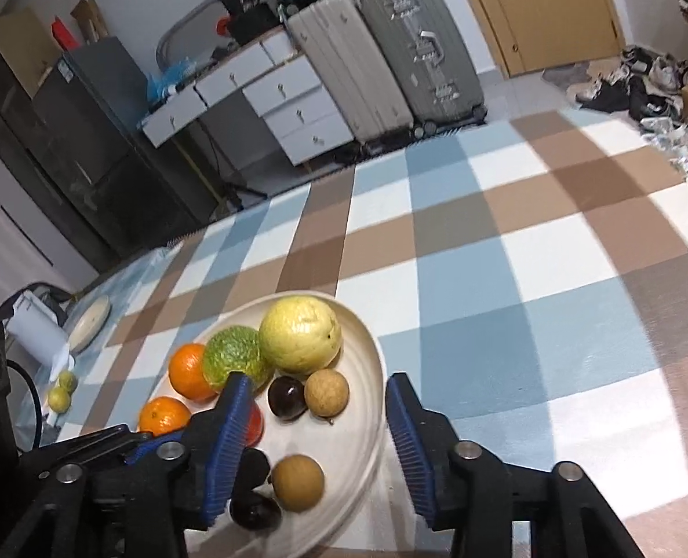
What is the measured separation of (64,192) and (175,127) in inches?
49.10

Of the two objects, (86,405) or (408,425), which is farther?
(86,405)

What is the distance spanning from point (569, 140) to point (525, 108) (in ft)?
4.598

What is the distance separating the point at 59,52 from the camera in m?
1.445

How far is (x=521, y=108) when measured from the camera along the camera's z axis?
1357 millimetres

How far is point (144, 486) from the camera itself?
0.058m

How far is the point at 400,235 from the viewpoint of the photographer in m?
0.291

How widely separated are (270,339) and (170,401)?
96mm

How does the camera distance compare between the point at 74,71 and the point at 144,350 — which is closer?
the point at 144,350

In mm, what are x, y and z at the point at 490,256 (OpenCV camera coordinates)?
(99, -16, 227)

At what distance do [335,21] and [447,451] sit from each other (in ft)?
5.212

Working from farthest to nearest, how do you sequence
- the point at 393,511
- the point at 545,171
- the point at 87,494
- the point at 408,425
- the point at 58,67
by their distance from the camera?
1. the point at 58,67
2. the point at 545,171
3. the point at 393,511
4. the point at 408,425
5. the point at 87,494

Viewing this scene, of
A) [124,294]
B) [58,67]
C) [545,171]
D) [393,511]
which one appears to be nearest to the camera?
[393,511]

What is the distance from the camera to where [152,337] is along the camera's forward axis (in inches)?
14.83

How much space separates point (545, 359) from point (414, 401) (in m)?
0.101

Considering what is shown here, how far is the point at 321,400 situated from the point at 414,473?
10.3 centimetres

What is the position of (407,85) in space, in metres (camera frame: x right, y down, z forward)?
(0.290, -0.848, 1.377)

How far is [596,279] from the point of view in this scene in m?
0.172

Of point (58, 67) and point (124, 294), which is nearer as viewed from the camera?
point (124, 294)

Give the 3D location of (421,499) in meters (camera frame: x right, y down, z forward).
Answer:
(0.020, 0.053, 0.073)

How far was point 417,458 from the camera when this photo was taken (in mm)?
81

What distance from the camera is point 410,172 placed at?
1.182 feet

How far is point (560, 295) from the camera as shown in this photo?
0.587 ft
